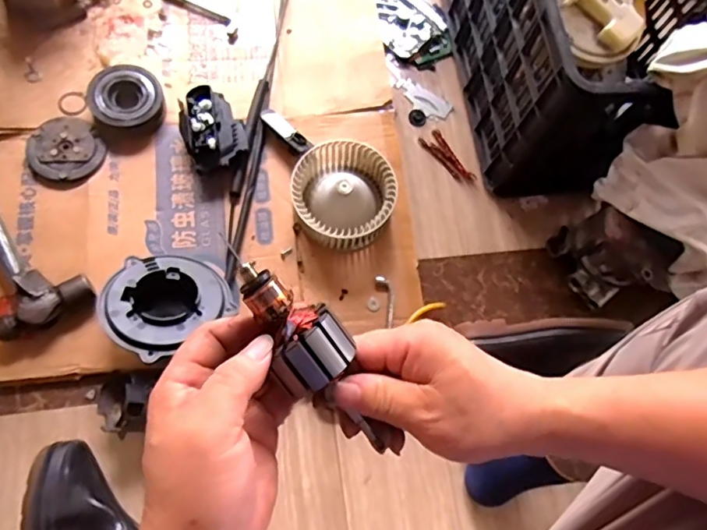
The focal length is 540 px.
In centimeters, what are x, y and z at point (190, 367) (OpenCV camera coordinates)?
(-8.6, 5.4, 28.5)

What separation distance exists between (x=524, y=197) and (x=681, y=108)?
29.1 centimetres

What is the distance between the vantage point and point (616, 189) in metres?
0.70

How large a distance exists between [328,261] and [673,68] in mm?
479

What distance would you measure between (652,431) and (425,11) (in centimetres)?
84.9

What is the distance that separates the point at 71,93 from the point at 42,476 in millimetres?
556

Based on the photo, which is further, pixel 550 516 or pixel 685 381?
pixel 550 516

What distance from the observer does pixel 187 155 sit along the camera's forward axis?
809 millimetres

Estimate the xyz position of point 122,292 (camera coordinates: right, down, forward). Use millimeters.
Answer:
(-287, 34, 671)

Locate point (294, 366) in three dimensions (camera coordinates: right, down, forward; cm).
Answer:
(-3.1, 5.3, 28.3)

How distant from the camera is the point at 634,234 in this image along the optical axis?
27.28 inches

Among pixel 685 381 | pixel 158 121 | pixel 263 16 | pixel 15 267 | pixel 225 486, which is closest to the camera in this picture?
pixel 225 486

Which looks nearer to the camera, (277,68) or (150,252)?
(150,252)

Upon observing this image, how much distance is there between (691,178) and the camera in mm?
633

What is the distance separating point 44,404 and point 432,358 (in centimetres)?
60.5

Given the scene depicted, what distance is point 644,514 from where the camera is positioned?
1.142 feet

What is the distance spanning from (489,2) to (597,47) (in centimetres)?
21.4

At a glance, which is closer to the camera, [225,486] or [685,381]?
[225,486]

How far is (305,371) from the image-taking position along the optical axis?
0.28 m

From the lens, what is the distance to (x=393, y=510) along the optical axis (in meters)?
0.69

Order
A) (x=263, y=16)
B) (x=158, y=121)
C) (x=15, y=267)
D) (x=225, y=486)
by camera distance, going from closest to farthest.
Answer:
(x=225, y=486)
(x=15, y=267)
(x=158, y=121)
(x=263, y=16)

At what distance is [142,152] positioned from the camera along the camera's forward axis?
2.651 feet

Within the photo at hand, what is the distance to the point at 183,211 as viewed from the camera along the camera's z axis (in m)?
0.79
